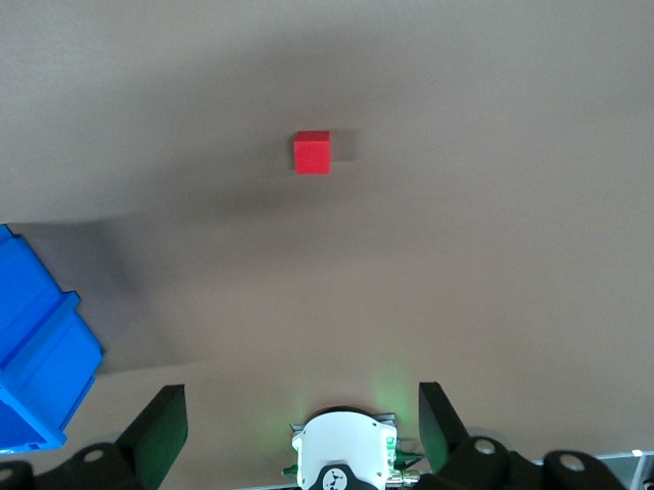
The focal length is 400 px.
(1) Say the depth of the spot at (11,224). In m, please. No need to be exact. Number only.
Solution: 0.49
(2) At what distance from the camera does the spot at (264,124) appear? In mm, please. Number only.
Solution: 418
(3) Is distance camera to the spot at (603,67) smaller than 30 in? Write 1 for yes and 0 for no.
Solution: 1
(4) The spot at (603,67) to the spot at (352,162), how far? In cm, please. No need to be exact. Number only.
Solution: 26
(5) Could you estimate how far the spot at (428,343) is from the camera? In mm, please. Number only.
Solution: 587
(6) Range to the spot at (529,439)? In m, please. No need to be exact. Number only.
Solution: 0.72
